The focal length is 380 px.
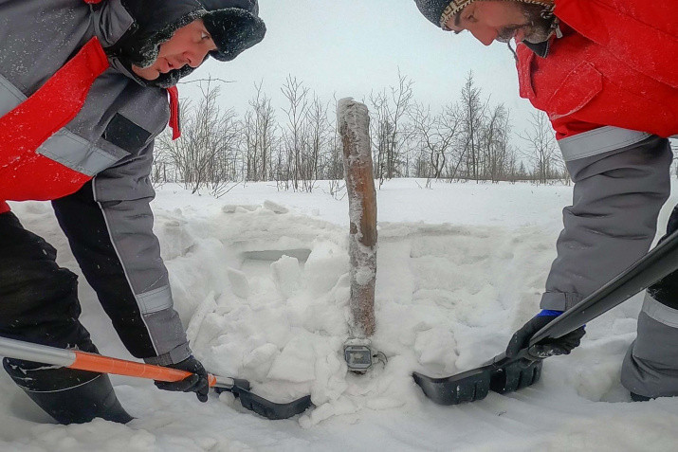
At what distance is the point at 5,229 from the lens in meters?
1.15

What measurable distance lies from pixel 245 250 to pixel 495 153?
1889cm

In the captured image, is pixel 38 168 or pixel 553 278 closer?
pixel 38 168

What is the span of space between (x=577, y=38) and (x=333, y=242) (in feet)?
5.47

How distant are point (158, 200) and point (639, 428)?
4875mm

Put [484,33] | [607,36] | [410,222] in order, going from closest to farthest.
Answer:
[607,36] → [484,33] → [410,222]

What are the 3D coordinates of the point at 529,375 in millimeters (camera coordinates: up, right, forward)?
(-557, 708, 1427)

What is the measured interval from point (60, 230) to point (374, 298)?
1.47 metres

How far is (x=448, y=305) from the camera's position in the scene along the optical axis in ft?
6.57

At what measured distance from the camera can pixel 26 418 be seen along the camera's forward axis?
1130mm

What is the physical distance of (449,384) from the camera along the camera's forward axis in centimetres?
137

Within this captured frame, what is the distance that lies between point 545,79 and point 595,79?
168 millimetres

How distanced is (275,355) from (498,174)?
18837mm

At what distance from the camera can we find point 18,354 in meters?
0.84

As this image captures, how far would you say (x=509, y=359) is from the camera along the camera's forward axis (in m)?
1.33

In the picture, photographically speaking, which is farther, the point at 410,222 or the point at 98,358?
the point at 410,222

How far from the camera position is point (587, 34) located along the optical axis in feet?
3.01

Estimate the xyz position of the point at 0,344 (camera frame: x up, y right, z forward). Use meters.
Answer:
(-0.25, -0.71, 0.81)

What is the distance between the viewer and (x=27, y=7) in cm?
87

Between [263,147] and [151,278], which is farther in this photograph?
[263,147]

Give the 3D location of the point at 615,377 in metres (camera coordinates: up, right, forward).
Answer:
(-0.56, 1.03, 1.42)

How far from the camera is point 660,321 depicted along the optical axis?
1258 mm

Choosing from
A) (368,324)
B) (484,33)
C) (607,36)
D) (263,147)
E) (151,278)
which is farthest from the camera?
(263,147)
